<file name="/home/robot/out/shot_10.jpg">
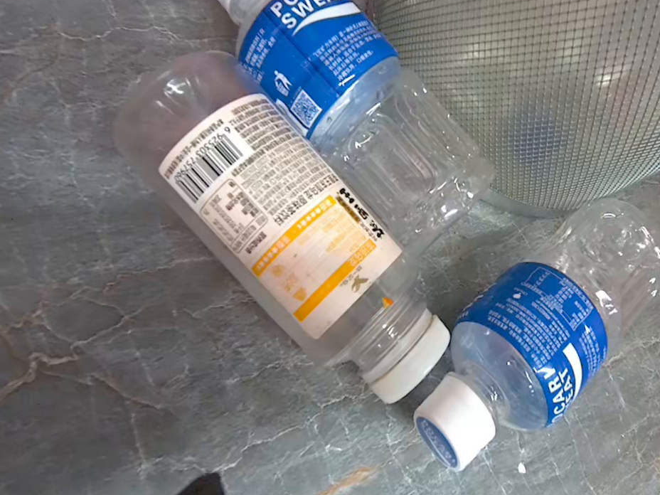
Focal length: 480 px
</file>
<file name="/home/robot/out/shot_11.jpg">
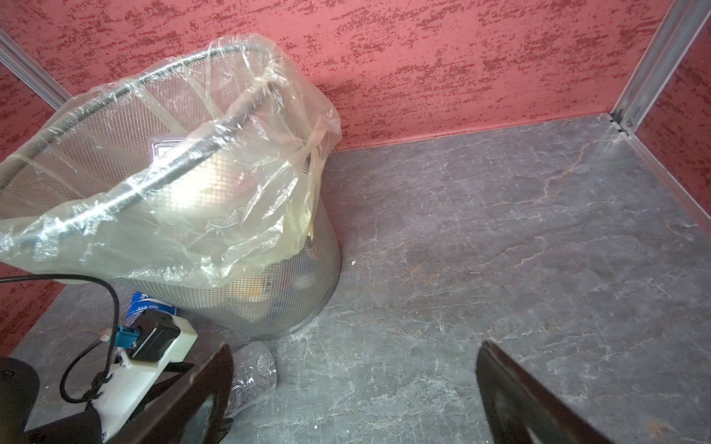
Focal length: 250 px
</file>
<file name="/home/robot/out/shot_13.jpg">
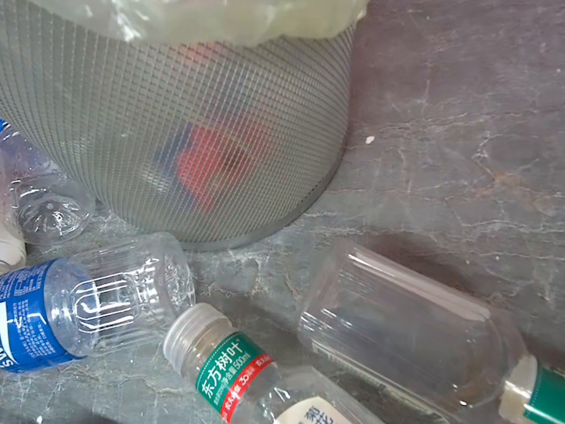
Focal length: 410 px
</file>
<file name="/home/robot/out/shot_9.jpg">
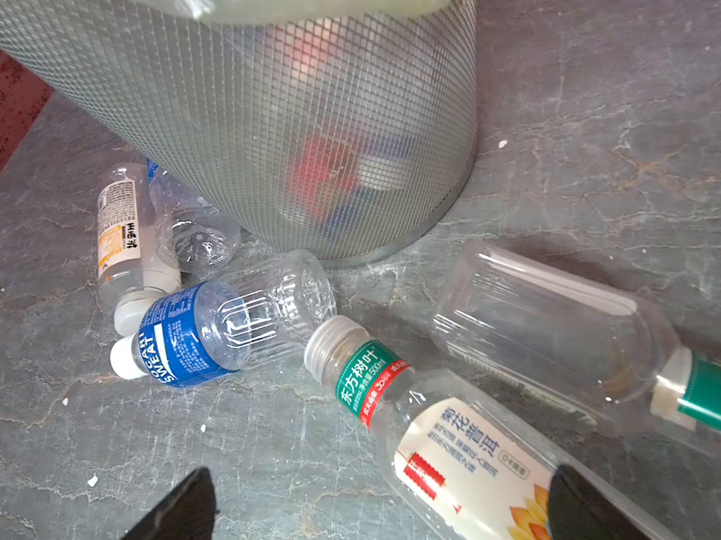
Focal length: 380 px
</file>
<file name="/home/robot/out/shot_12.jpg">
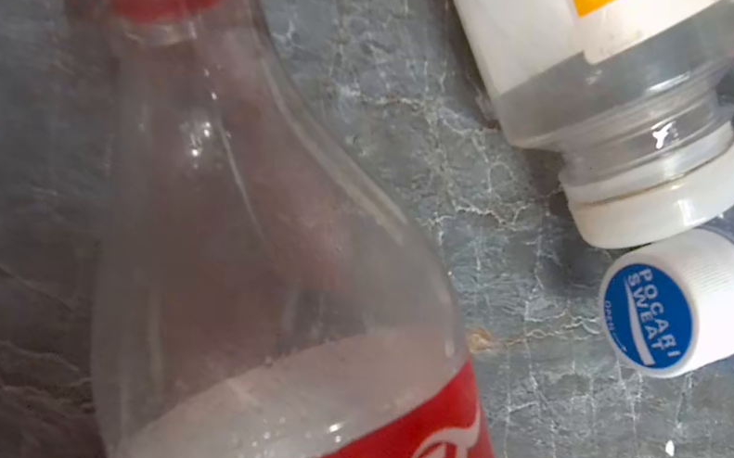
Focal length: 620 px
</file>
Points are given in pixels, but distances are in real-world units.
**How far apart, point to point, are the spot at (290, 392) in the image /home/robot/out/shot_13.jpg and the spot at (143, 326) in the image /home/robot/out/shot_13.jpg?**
9.6 centimeters

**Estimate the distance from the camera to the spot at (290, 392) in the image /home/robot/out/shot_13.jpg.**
20.4 centimeters

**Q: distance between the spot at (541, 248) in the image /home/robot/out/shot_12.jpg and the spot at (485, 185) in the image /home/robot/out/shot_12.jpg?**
2.5 centimeters

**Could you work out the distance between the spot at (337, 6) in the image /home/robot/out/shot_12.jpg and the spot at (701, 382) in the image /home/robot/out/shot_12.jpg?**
16.2 centimeters

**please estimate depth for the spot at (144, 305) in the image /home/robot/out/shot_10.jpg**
22.8 centimeters

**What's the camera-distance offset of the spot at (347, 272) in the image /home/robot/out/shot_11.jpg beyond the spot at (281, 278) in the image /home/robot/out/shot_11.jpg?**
11.5 centimeters

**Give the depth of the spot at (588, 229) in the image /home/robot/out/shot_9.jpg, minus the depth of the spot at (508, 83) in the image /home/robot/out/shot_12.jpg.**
9.8 centimeters

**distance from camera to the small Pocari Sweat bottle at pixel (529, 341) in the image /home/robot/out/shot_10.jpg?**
19.1 centimeters

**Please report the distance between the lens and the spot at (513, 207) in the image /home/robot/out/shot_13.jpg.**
28.8 centimeters

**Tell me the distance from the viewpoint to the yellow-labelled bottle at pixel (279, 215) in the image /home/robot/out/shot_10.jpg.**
19.0 centimeters

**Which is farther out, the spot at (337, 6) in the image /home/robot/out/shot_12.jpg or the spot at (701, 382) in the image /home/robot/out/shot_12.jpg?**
the spot at (701, 382) in the image /home/robot/out/shot_12.jpg

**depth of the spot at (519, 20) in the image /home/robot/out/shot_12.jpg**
13.4 centimeters

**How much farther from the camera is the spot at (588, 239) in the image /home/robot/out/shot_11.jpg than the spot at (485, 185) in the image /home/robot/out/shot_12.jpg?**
16.7 centimeters

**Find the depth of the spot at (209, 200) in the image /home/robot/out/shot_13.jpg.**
24.9 centimeters

